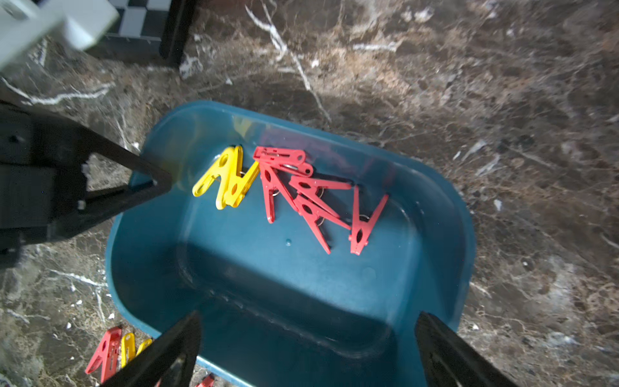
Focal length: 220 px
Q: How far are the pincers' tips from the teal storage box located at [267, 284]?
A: roughly 0.130 metres
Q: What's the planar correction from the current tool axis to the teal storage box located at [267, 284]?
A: 0.039 metres left, 0.079 metres down
